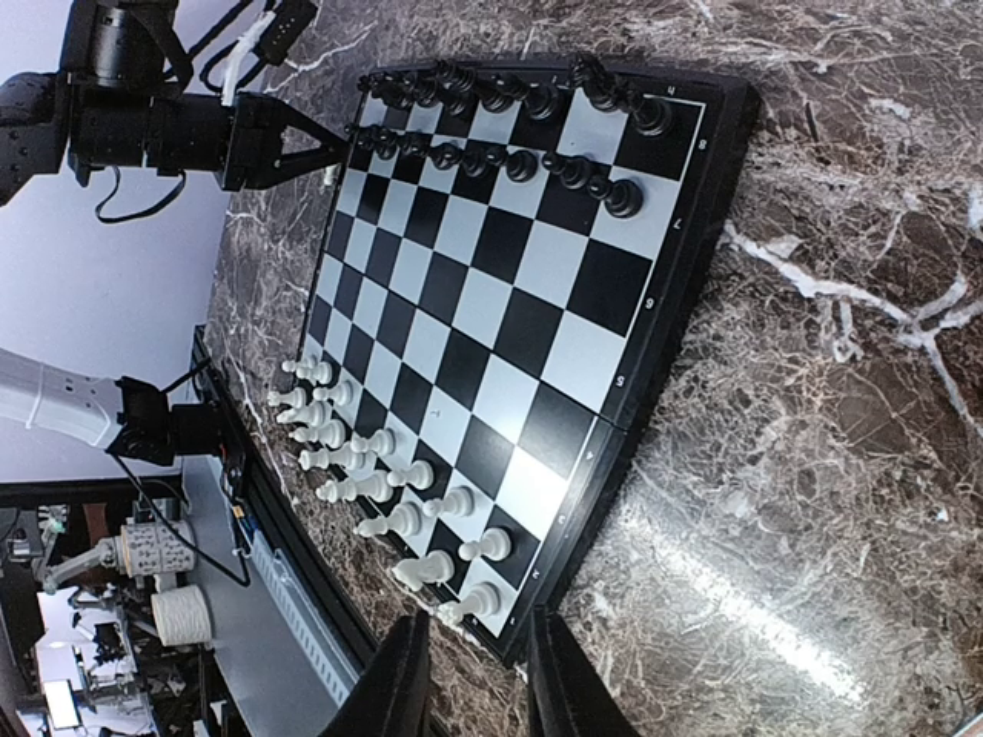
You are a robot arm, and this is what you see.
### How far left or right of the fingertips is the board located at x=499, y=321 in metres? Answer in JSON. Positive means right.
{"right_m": 0.009}

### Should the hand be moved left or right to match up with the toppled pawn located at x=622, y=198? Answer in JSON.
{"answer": "right"}

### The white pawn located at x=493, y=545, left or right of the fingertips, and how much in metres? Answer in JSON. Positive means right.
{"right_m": 0.007}

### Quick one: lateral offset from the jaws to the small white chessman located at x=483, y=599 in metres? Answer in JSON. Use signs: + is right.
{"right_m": 0.002}

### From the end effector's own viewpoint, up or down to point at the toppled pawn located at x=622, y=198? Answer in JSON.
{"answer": "up"}

